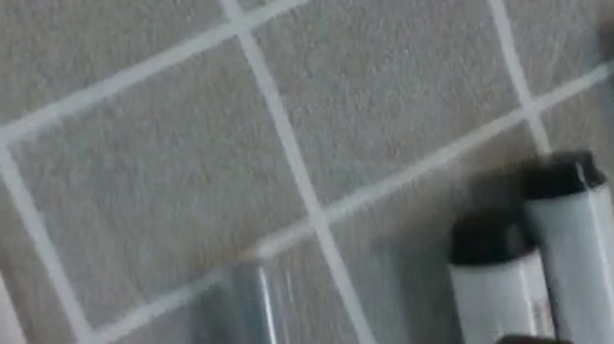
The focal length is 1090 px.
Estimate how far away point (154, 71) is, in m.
0.190
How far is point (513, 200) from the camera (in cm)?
20.9
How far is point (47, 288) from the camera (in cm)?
18.8
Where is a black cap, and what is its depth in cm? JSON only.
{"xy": [493, 236], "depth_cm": 19.5}
